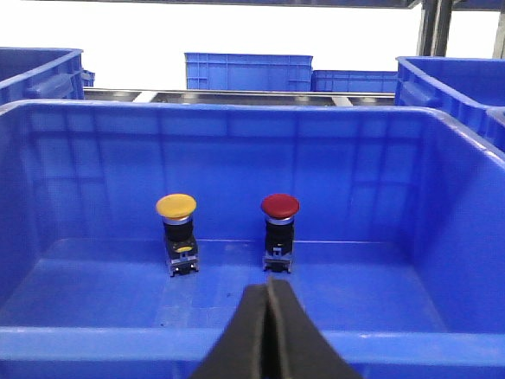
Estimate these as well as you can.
The red button located at column 278, row 205 sideways from the fingers: how far? Right by 1.5 centimetres.
gripper has to go right for the yellow button located at column 178, row 205? (Y/N) N.
Given the gripper's current pointing direction, how far ahead of the fingertips is the red button located at column 278, row 205? 27.4 centimetres.
Would a 10 centimetres advance of the TCP along its approach vector fall short of the yellow button located at column 178, row 205? (Y/N) Y.
